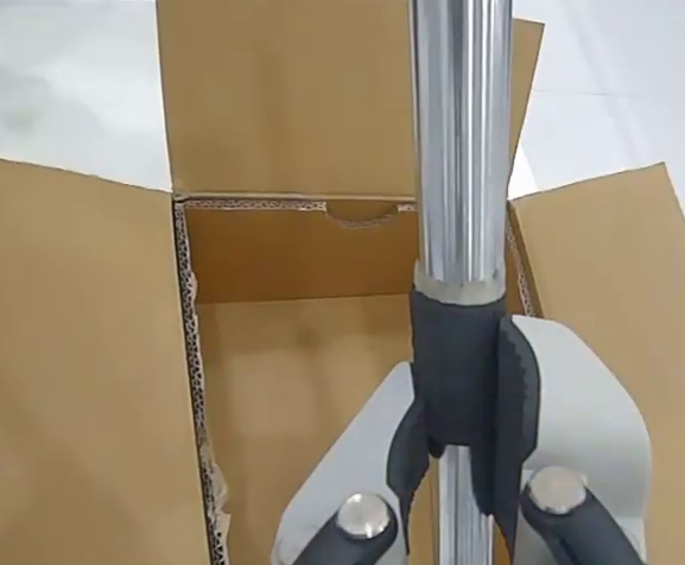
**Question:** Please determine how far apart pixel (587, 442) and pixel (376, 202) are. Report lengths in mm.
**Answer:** 327 mm

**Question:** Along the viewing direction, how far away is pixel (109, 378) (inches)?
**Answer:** 12.1 in

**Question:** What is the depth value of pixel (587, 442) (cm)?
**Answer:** 8.6 cm

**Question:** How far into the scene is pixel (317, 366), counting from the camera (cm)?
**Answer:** 50.8 cm

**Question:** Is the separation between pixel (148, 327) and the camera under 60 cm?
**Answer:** Yes

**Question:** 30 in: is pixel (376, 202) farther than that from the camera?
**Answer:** No

